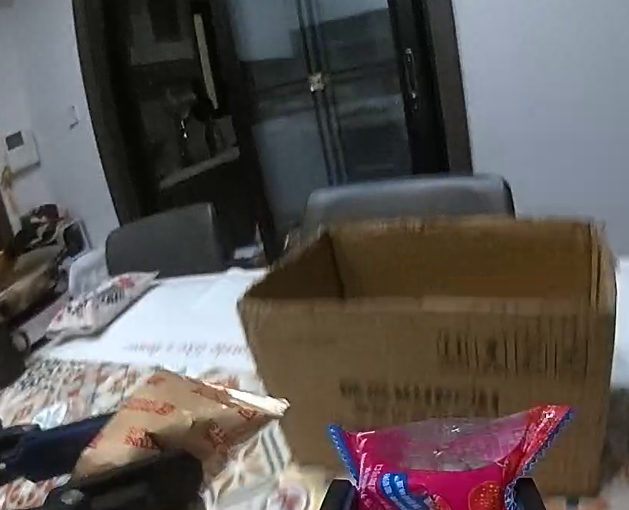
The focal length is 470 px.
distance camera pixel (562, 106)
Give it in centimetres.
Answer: 117.6 cm
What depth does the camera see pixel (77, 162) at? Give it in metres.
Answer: 2.097 m
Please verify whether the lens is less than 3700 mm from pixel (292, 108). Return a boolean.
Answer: True
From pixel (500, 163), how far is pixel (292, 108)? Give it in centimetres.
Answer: 76.6 cm
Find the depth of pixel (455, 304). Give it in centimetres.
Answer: 23.4 cm
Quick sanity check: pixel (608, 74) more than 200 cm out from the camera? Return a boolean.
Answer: False
